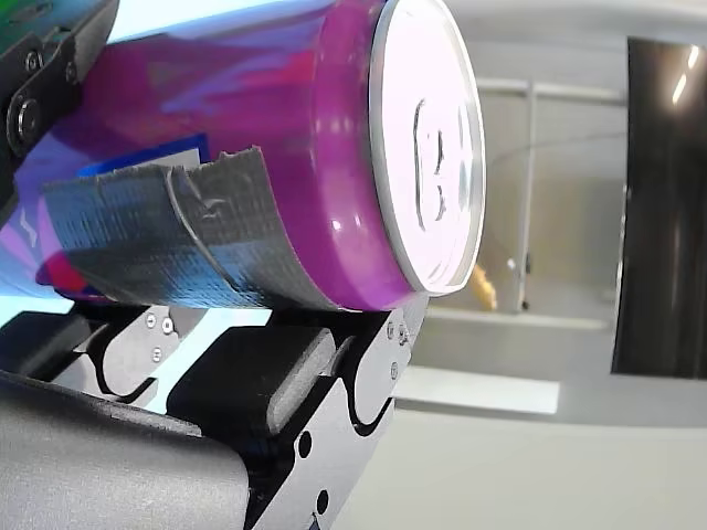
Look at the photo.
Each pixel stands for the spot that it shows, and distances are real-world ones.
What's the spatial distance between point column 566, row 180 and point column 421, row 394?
0.56 m
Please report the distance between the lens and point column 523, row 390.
1.65 m
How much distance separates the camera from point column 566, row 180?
1.71 m
